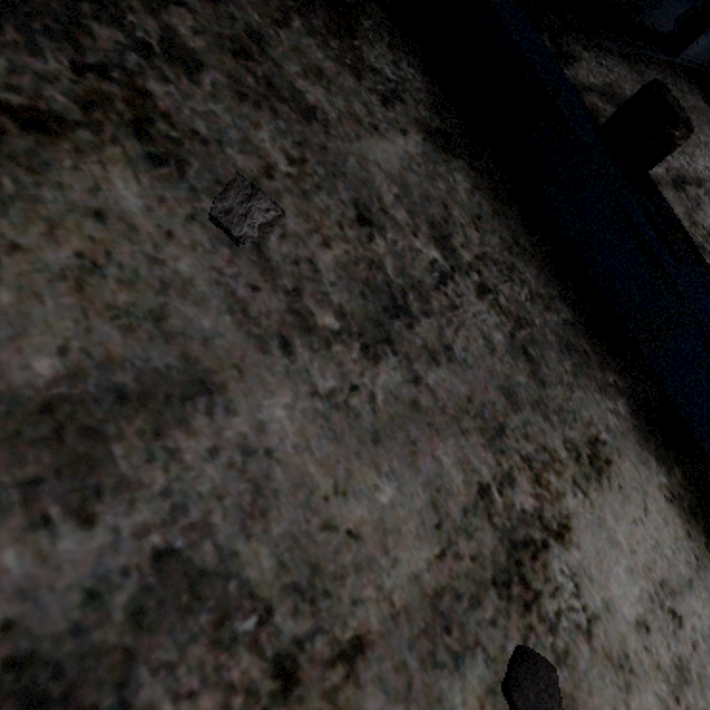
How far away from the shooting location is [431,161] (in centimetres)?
180

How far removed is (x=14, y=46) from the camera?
1.13 m

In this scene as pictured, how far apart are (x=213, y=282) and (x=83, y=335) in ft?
0.88

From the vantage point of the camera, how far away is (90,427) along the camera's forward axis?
0.87 m

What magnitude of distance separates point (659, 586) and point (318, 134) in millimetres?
1402

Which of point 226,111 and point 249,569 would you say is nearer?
point 249,569

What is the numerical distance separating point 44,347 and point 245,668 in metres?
0.54

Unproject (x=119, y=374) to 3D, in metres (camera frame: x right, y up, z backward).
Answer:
(-0.35, -0.03, -0.94)

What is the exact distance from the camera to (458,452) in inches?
50.9

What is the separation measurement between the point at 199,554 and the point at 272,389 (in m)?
0.33

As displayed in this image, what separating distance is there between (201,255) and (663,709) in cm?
139

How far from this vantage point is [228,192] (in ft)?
4.07

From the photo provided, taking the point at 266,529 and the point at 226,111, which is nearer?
the point at 266,529

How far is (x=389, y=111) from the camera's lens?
5.88ft

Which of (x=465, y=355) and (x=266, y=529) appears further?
(x=465, y=355)

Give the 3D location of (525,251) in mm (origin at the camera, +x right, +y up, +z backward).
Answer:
(509, 293, -1891)

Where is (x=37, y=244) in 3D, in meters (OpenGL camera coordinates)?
(-0.48, 0.16, -0.97)

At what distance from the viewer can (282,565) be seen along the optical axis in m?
0.93

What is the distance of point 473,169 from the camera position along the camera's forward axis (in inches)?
76.1

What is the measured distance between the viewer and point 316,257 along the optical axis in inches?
52.3

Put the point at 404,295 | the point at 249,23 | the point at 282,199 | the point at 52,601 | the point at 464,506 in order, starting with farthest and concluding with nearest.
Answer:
the point at 249,23
the point at 404,295
the point at 282,199
the point at 464,506
the point at 52,601

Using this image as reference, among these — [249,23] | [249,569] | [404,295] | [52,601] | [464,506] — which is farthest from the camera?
[249,23]

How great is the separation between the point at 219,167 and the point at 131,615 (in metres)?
0.87
